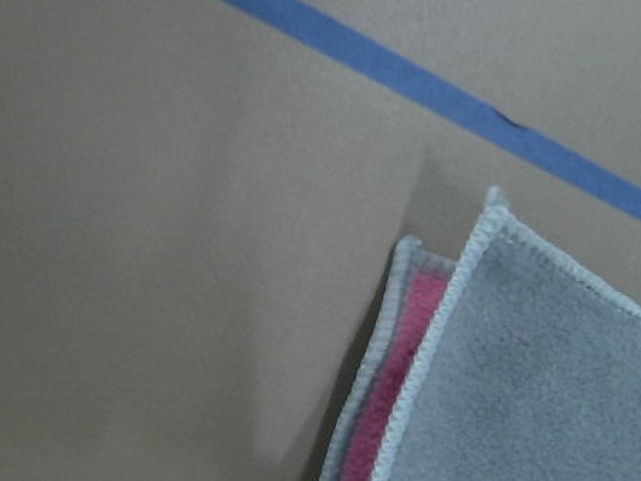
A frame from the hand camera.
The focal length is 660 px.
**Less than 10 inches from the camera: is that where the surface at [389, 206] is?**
Yep.

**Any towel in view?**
Yep.

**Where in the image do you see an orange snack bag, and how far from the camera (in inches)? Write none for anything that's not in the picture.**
none

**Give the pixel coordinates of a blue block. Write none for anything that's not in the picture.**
none

